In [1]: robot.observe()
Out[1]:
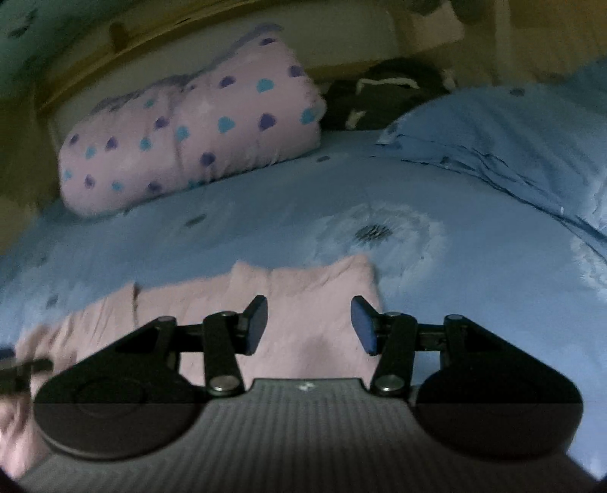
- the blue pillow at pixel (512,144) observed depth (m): 0.355
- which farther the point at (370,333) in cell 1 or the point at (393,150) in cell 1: point at (393,150) in cell 1
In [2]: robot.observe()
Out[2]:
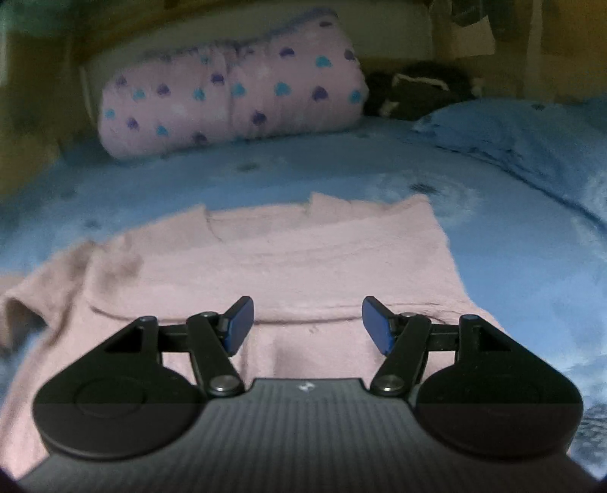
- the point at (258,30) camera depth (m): 1.046
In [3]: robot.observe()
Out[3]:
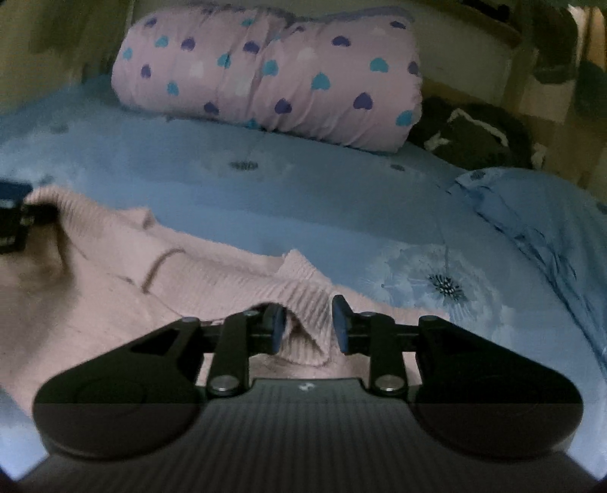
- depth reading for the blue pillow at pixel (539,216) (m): 0.391
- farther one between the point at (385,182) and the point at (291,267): point at (385,182)
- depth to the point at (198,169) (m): 0.426
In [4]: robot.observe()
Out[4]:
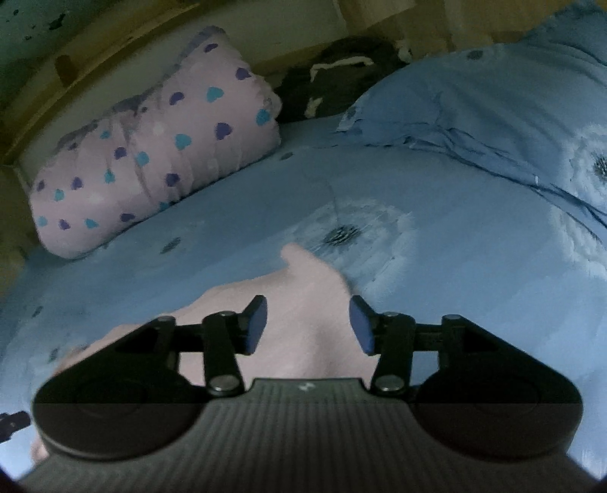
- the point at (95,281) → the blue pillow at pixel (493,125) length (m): 0.859
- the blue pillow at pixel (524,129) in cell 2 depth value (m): 0.447
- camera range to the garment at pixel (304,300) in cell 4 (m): 0.257
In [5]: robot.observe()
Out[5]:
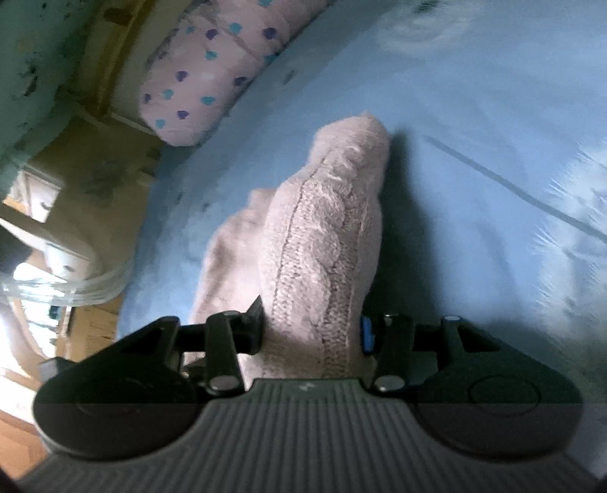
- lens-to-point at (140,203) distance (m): 1.311
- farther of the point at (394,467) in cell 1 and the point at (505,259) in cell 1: point at (505,259) in cell 1
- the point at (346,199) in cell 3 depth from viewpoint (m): 0.425
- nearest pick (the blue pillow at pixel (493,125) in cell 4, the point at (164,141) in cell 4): blue pillow at pixel (493,125) in cell 4
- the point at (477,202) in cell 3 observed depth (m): 0.498
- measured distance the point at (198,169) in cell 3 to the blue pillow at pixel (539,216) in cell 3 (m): 0.610
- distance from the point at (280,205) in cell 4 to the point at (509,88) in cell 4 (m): 0.435
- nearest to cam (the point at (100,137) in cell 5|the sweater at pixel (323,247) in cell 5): sweater at pixel (323,247) in cell 5
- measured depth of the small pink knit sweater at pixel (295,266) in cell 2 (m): 0.264
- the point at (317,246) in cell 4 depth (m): 0.345
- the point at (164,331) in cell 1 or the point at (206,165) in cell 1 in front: point at (164,331) in cell 1
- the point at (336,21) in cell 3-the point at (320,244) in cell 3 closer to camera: point at (320,244) in cell 3
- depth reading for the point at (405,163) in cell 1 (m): 0.556
